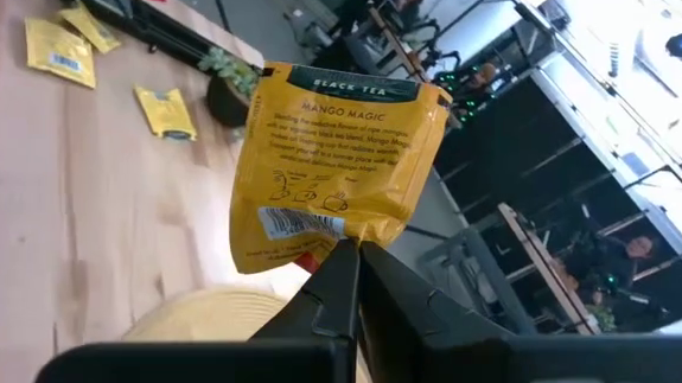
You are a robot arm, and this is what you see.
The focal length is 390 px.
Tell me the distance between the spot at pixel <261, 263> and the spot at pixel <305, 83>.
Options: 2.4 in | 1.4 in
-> 2.4 in
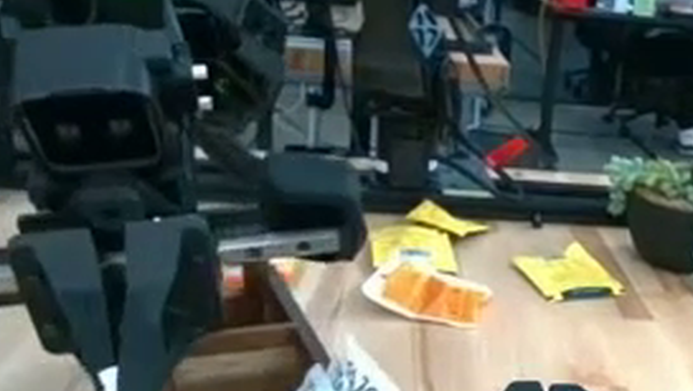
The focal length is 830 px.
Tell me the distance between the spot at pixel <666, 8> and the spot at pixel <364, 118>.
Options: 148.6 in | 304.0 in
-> 148.6 in
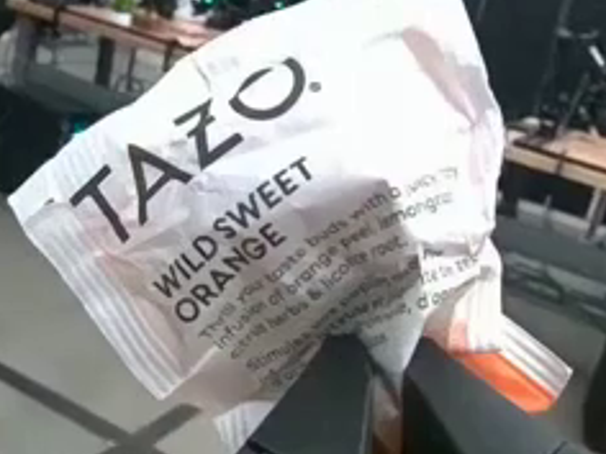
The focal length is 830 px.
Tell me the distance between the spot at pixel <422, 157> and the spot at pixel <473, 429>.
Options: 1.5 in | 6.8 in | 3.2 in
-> 1.5 in
